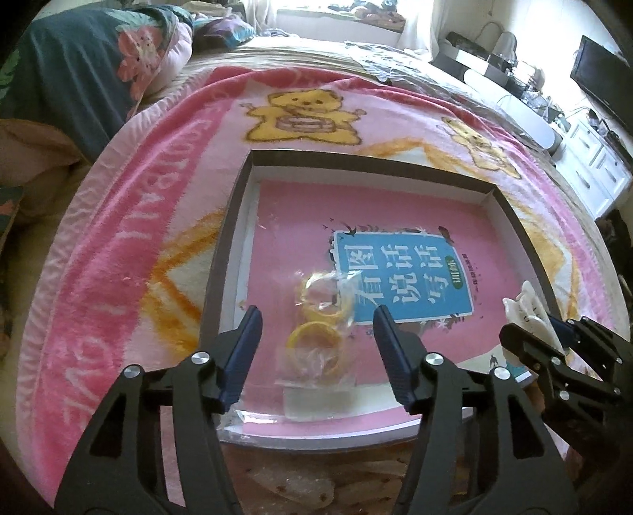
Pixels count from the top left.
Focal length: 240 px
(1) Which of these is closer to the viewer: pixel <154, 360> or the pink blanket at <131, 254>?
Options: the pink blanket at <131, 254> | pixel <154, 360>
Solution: pixel <154, 360>
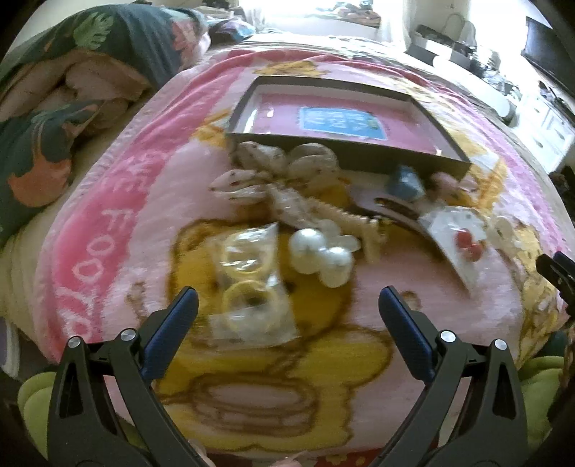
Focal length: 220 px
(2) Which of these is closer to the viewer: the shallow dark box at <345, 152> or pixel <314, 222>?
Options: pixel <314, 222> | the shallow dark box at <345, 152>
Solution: pixel <314, 222>
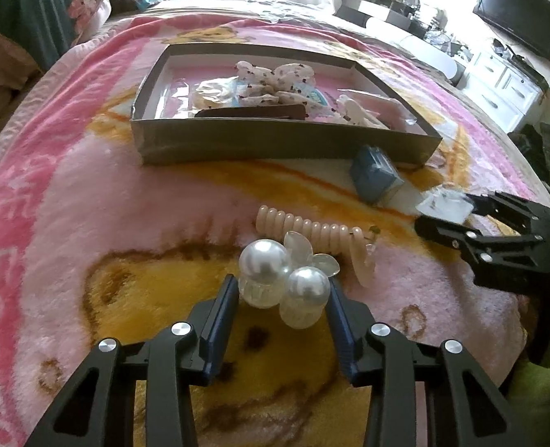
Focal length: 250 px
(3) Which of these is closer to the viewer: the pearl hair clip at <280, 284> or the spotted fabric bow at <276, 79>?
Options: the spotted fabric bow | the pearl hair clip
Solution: the pearl hair clip
